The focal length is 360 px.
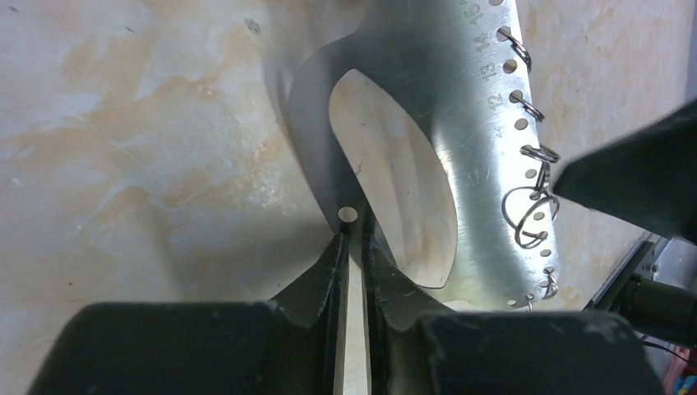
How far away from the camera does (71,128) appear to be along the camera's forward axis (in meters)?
0.093

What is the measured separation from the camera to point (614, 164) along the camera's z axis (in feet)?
0.418

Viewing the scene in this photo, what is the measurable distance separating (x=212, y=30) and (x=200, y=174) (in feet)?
0.151

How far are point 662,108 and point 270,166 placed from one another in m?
0.529

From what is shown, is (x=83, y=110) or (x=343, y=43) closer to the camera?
(x=83, y=110)

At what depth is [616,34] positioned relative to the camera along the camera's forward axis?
316 millimetres

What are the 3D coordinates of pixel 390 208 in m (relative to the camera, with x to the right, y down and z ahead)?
(0.017, 0.005, 0.167)

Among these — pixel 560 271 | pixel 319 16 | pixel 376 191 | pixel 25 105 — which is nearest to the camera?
pixel 25 105

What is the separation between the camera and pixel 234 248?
4.95 inches

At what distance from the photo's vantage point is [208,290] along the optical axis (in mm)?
122

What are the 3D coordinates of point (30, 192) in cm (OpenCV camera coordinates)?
(-8.3, -0.1, 9.0)

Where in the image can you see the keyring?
(531, 108)

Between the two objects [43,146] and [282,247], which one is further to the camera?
[282,247]

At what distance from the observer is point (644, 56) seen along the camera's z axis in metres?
0.371

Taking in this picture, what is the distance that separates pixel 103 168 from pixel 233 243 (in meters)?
0.046

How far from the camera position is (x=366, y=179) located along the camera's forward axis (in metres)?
0.158

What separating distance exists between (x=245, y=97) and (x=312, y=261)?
0.069 metres

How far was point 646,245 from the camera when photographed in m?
0.457
